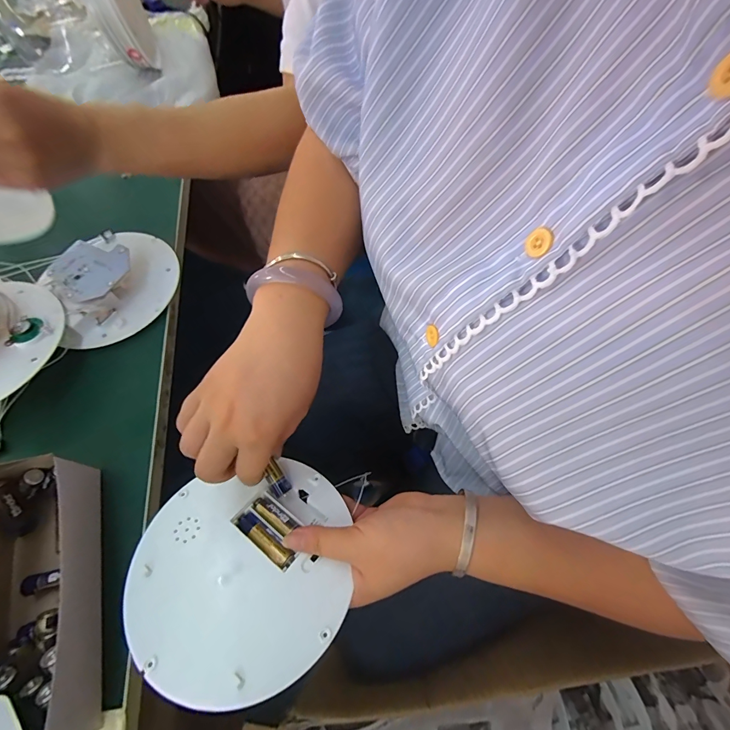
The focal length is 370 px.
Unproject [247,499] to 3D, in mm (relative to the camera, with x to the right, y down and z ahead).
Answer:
(-91, 104, 285)

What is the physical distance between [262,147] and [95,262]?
8.16 inches

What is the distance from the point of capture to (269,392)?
9.56 inches

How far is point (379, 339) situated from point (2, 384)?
39.5 centimetres

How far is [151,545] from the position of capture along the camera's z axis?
259 mm

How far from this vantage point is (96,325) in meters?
0.359

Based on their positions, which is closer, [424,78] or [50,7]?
[424,78]

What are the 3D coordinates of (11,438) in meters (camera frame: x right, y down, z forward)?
(-0.316, 0.066, 0.326)

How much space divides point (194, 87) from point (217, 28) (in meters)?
0.424

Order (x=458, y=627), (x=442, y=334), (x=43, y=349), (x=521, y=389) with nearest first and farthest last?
(x=442, y=334) < (x=521, y=389) < (x=43, y=349) < (x=458, y=627)

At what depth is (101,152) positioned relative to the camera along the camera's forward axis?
12.42 inches

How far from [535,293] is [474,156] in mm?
100

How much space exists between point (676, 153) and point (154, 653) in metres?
0.348

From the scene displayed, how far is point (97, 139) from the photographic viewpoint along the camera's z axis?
0.308 meters

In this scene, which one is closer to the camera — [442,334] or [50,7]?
[442,334]

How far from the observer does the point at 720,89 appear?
0.115m

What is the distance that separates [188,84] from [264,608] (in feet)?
2.212

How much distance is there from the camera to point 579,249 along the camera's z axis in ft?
0.502

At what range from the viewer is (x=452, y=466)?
0.377m

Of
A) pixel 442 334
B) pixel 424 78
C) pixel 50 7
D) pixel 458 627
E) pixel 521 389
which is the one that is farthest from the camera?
pixel 50 7

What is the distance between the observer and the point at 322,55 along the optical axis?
22.9 centimetres

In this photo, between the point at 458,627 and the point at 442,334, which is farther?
the point at 458,627

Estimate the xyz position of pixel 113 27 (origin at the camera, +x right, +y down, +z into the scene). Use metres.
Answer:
(-0.370, -0.497, 0.533)
